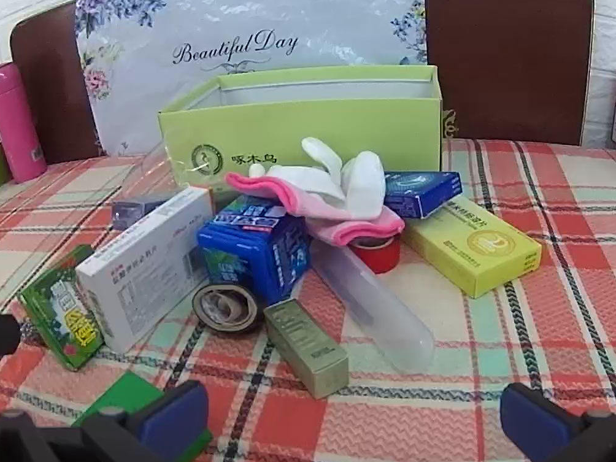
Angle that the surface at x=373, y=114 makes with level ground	90 deg
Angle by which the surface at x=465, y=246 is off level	2 deg
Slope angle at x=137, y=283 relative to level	88 deg
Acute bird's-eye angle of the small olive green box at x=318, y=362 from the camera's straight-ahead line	26 deg
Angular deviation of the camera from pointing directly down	59 deg
